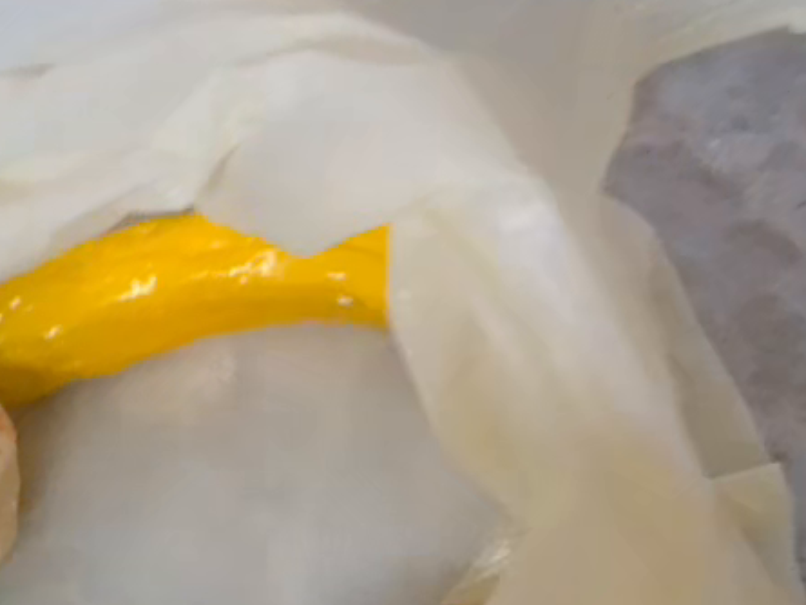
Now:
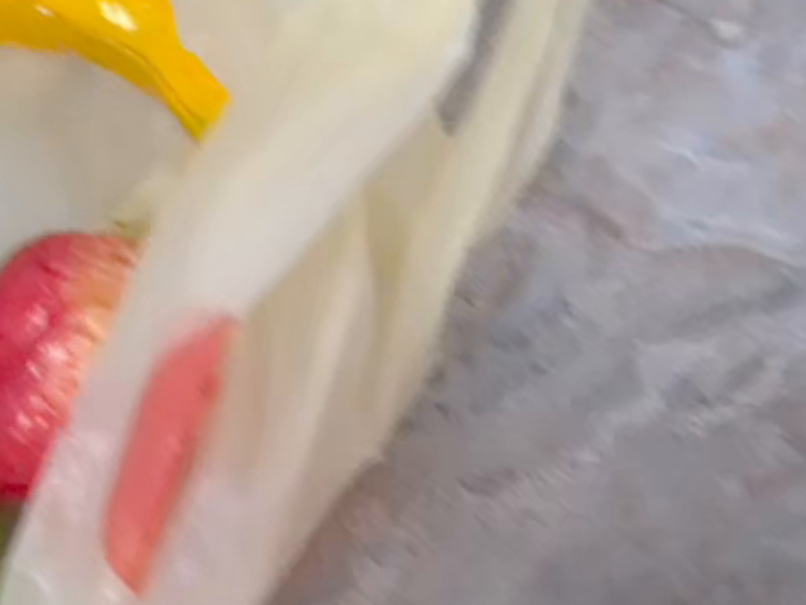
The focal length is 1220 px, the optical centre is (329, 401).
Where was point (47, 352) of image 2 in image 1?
out of view
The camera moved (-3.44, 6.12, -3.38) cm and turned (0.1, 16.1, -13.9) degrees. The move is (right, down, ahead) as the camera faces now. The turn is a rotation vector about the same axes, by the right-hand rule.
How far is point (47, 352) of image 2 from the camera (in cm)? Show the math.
In image 1: out of view, so can't triangulate
Depth by eye ≈ 25.3 cm
